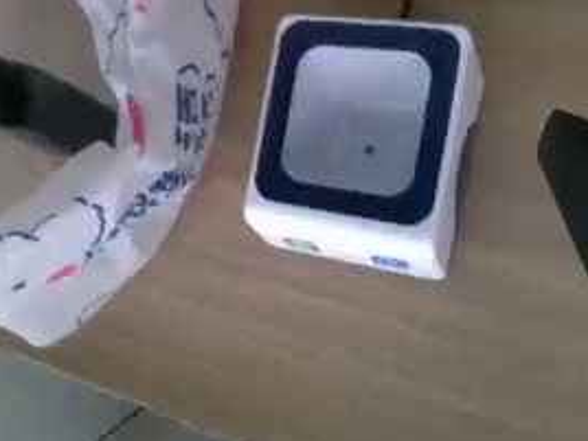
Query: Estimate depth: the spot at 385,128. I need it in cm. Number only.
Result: 32.7
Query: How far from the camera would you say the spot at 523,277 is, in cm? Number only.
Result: 35.8
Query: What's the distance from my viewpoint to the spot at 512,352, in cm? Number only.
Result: 35.3
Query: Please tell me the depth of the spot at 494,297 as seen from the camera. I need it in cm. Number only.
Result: 36.0
